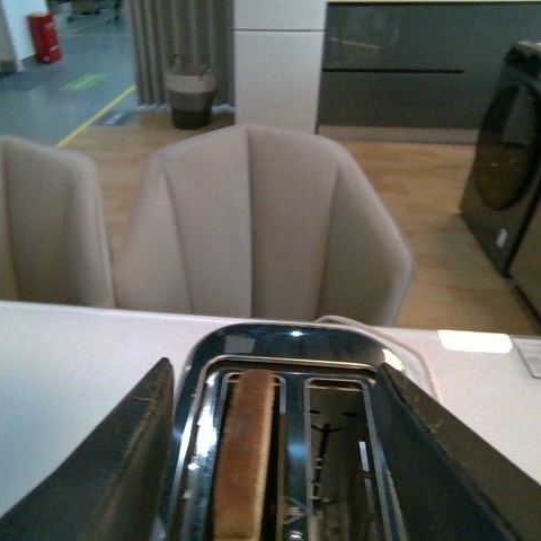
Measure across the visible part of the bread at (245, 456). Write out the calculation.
Actual size ~ 2.4 cm
Edge pixels: (218, 453), (269, 459)
Size in the image = sqrt((269 - 218)**2 + (459 - 453)**2) = 51 px
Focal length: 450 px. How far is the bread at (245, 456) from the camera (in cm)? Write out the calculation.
Depth = focal length * actual size / size in the image = 450 * 2.4 / 51 = 21.2 cm
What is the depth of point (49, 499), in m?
0.061
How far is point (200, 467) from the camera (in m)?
0.247
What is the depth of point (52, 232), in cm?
74.5
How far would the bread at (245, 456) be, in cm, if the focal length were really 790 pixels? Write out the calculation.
Depth = focal length * actual size / size in the image = 790 * 2.4 / 51 = 37.2 cm
